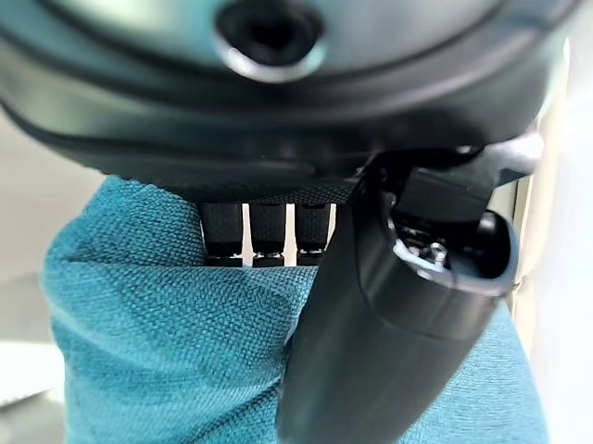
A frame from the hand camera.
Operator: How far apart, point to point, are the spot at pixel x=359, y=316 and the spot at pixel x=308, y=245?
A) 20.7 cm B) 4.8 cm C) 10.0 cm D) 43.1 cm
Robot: B)
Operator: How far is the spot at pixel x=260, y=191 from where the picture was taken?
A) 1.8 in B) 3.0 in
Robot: B)
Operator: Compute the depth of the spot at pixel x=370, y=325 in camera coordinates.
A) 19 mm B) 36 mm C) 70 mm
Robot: C)
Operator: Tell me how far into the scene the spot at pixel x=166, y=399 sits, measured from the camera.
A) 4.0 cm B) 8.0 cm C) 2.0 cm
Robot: B)
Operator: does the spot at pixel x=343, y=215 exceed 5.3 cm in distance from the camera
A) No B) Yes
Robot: B)
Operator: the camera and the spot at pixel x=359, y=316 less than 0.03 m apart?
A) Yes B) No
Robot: B)
